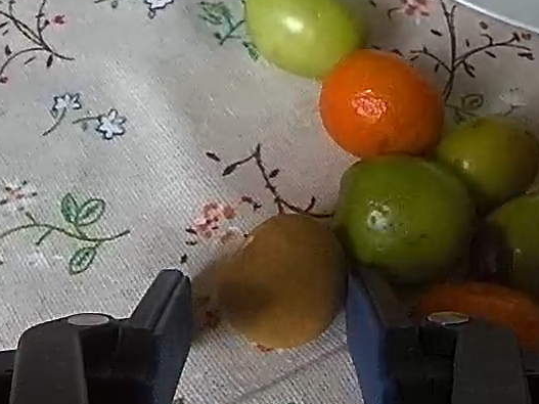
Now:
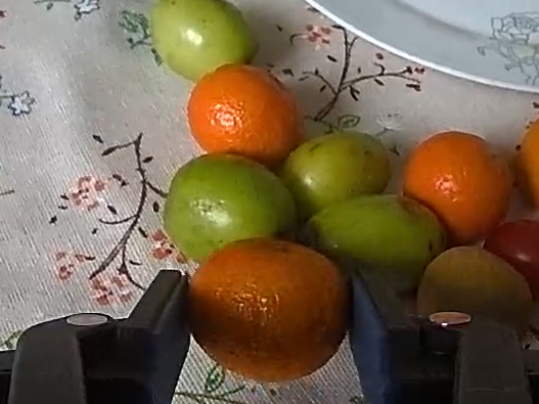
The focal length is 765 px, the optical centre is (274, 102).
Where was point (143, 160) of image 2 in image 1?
[269, 174]
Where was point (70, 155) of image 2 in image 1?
[185, 180]
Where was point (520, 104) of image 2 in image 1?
out of view
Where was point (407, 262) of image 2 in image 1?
out of view
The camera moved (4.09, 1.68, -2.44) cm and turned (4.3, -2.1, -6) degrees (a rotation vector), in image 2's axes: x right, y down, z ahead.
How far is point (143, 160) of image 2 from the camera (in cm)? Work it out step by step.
In image 1: (269, 174)
Lens distortion: small
Without the rotation = (269, 174) rotated by (-4.3, 2.1, 6) degrees = (286, 233)
Disparity in x = 286 - 143 = 143 px
Pixels from centre = 286 - 274 = 12 px
Depth = (focal length * move right - pixels from centre * move ahead) / disparity = (765 * 4.09 - 12 * (-2.44)) / 143 = (3128.85 - (-29.28)) / 143 = 3158.13 / 143 = 22.1 cm
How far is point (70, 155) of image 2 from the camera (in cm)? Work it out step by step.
In image 1: (185, 180)
Lens distortion: too large to triangulate
Depth ≈ 21.7 cm
